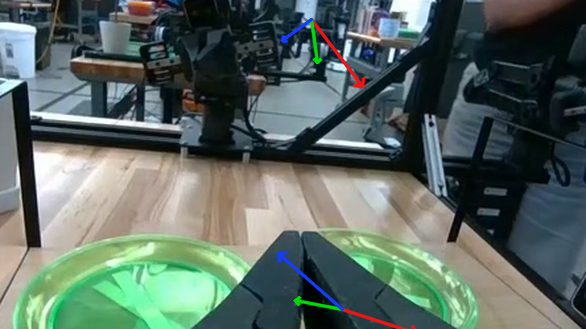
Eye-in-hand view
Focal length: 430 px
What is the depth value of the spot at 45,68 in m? The depth of the spot at 45,68 is 4.987 m.
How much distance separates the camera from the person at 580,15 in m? The estimated depth of the person at 580,15 from the camera is 0.808 m.
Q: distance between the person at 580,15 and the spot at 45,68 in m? Taking depth into account, the person at 580,15 and the spot at 45,68 are 5.529 m apart.
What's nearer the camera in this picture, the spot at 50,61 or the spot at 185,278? For the spot at 50,61 versus the spot at 185,278, closer to the camera is the spot at 185,278.
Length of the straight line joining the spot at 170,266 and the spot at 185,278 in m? The spot at 185,278 lies at a distance from the spot at 170,266 of about 0.018 m.
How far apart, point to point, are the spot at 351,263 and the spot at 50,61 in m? As the crow flies, the spot at 351,263 to the spot at 50,61 is 5.844 m.
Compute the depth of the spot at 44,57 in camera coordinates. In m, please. The spot at 44,57 sits 4.891 m from the camera.
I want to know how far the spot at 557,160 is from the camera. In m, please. Along the camera's viewing axis, the spot at 557,160 is 0.810 m out.
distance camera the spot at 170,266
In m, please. From the look of it, the spot at 170,266 is 0.335 m from the camera.
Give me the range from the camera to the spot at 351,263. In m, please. Measured from the camera, the spot at 351,263 is 0.085 m away.
